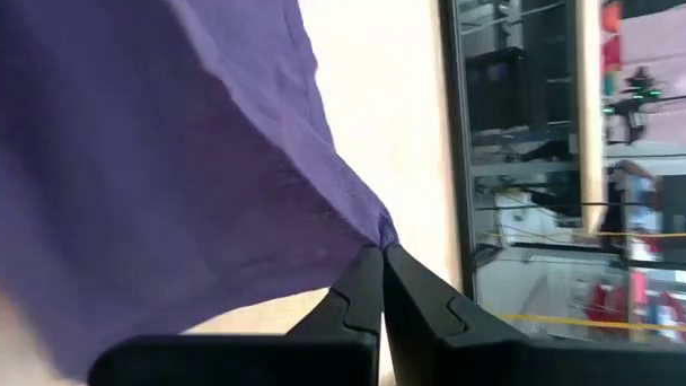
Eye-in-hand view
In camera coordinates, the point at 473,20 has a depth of 2.51 m.
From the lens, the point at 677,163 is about 2.34 m away.
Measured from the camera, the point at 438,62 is 0.48 m away.
